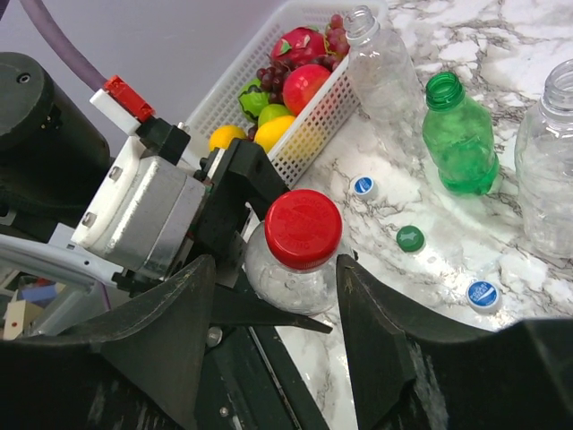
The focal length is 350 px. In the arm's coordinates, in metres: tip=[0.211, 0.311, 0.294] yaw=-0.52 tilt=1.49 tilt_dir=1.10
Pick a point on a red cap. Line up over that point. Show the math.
Red cap: at (303, 221)
Spot straight below the gripper: (430, 372)
Error right in the picture ≈ 0.019 m (measured parallel to the ground, though from here the point appears left of the landing spot)
Error up in the picture ≈ 0.010 m
Picture right, in the arm's axes = (cos(yaw), sin(yaw)) = (cos(-0.52), sin(-0.52)) = (0.868, -0.497)
Picture up, in the arm's axes = (-sin(yaw), cos(yaw)) = (0.497, 0.868)
Move = error right × picture right + error up × picture up = 0.019 × (0.868, -0.497) + 0.010 × (0.497, 0.868) = (0.021, -0.001) m
New position = tip + move = (0.211, 0.311) + (0.021, -0.001) = (0.232, 0.310) m
Distance to move = √(0.021² + (-0.001)²) = 0.021 m
Lined up before moving (within 0.02 m)? 0.021 ≥ 0.02, so no
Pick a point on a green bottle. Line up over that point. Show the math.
Green bottle: at (457, 129)
Spot straight below the gripper: (430, 372)
Error right in the picture ≈ 0.093 m
Error up in the picture ≈ 0.173 m
Picture right, in the arm's axes = (cos(yaw), sin(yaw)) = (cos(-0.52), sin(-0.52)) = (0.868, -0.497)
Picture up, in the arm's axes = (-sin(yaw), cos(yaw)) = (0.497, 0.868)
Move = error right × picture right + error up × picture up = 0.093 × (0.868, -0.497) + 0.173 × (0.497, 0.868) = (0.167, 0.104) m
New position = tip + move = (0.211, 0.311) + (0.167, 0.104) = (0.378, 0.415) m
Distance to move = √(0.167² + 0.104²) = 0.197 m
Lined up before moving (within 0.02 m)? 0.197 ≥ 0.02, so no
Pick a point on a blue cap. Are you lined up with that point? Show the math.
Blue cap: at (484, 297)
Spot straight below the gripper: (430, 372)
Error right in the picture ≈ 0.069 m
Error up in the picture ≈ 0.055 m
Picture right, in the arm's axes = (cos(yaw), sin(yaw)) = (cos(-0.52), sin(-0.52)) = (0.868, -0.497)
Picture up, in the arm's axes = (-sin(yaw), cos(yaw)) = (0.497, 0.868)
Move = error right × picture right + error up × picture up = 0.069 × (0.868, -0.497) + 0.055 × (0.497, 0.868) = (0.087, 0.013) m
New position = tip + move = (0.211, 0.311) + (0.087, 0.013) = (0.298, 0.324) m
Distance to move = √(0.087² + 0.013²) = 0.088 m
Lined up (within 0.02 m)? 0.088 ≥ 0.02, so no
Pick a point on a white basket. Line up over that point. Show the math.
White basket: at (335, 102)
Spot straight below the gripper: (430, 372)
Error right in the picture ≈ -0.036 m
Error up in the picture ≈ 0.359 m
Picture right, in the arm's axes = (cos(yaw), sin(yaw)) = (cos(-0.52), sin(-0.52)) = (0.868, -0.497)
Picture up, in the arm's axes = (-sin(yaw), cos(yaw)) = (0.497, 0.868)
Move = error right × picture right + error up × picture up = -0.036 × (0.868, -0.497) + 0.359 × (0.497, 0.868) = (0.147, 0.330) m
New position = tip + move = (0.211, 0.311) + (0.147, 0.330) = (0.358, 0.641) m
Distance to move = √(0.147² + 0.330²) = 0.361 m
Lined up before moving (within 0.02 m)? 0.361 ≥ 0.02, so no
